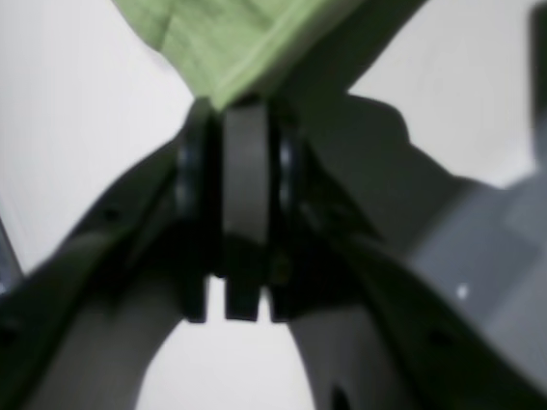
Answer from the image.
Query: What's the camera's distance to pixel (335,353)? A rough figure will do. Answer in a sentence.
Result: From where the picture was taken, pixel (335,353) is about 8 centimeters away.
Query: what depth is pixel (497,232) at
A rough figure will do. Answer in a sentence.
Result: Measured from the camera, pixel (497,232) is 10 centimeters away.
Query: How far is pixel (0,167) to pixel (70,60)? A rough figure will do. Answer in a sentence.
Result: The segment joining pixel (0,167) and pixel (70,60) has a length of 23 centimeters.
Query: How far back from the lens is pixel (70,60)? A rough figure will do. Answer in a sentence.
Result: The depth at pixel (70,60) is 26 centimeters.
